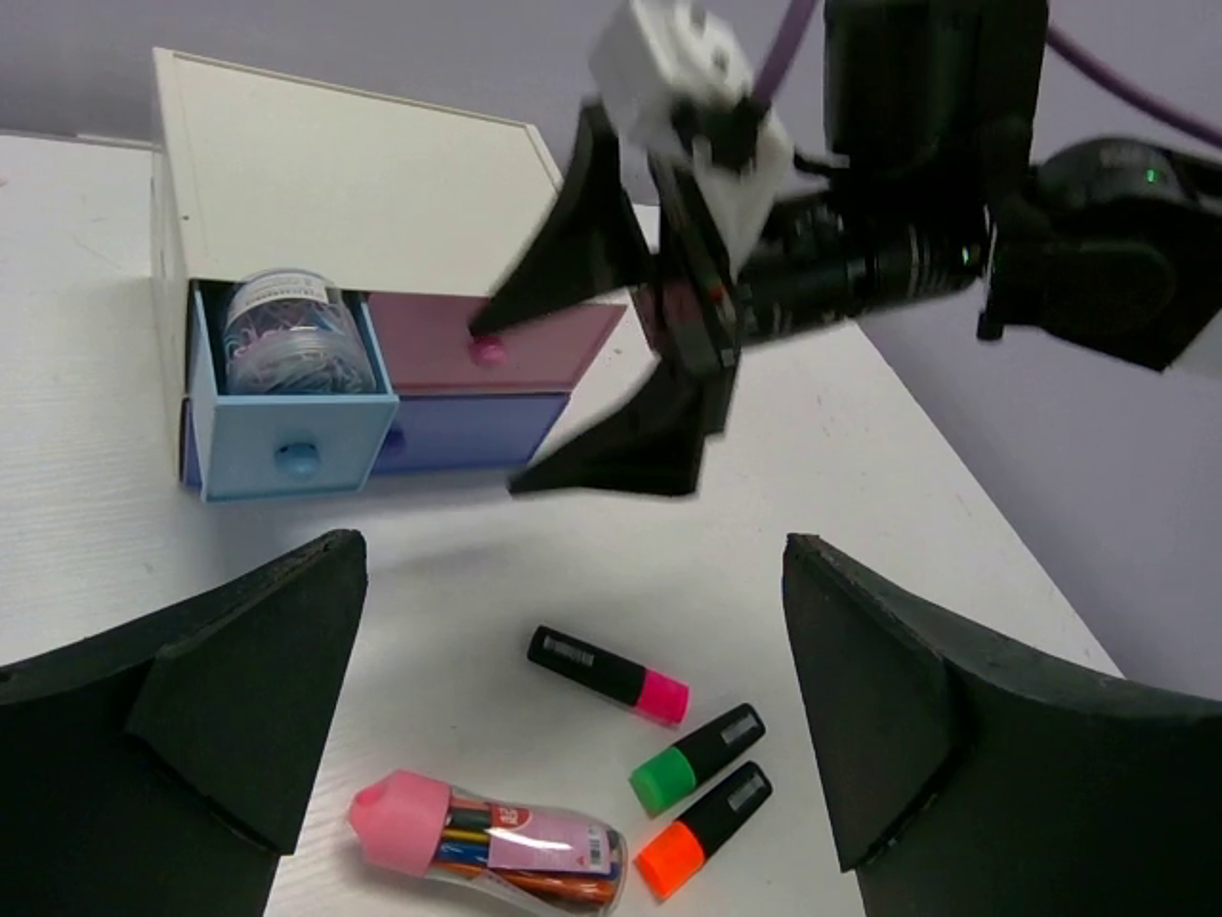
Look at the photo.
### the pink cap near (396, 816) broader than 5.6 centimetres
No.

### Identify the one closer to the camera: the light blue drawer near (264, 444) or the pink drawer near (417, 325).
light blue drawer

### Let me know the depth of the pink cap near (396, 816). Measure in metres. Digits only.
0.340

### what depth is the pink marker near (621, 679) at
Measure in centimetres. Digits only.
45.9

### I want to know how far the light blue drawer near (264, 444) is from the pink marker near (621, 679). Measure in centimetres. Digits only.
25.2

